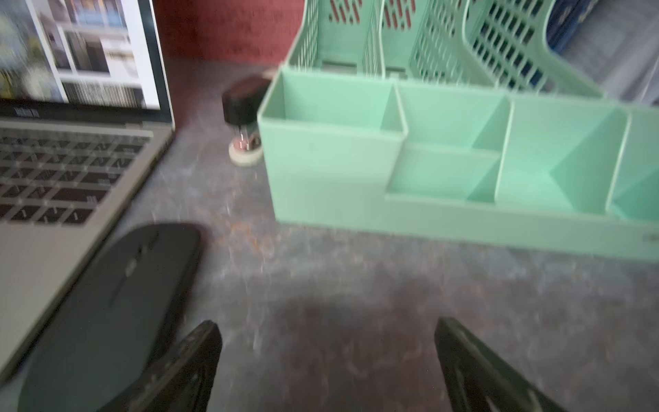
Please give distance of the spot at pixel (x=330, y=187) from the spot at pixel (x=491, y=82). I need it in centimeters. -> About 14.7 cm apart.
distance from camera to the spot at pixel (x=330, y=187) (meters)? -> 0.158 m or so.
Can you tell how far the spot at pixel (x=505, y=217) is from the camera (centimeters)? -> It's about 16.7 cm away.
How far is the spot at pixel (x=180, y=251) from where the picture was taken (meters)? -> About 0.155 m from the camera.
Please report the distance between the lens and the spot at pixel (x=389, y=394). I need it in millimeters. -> About 128 mm.
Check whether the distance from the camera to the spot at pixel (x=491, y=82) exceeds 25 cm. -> no
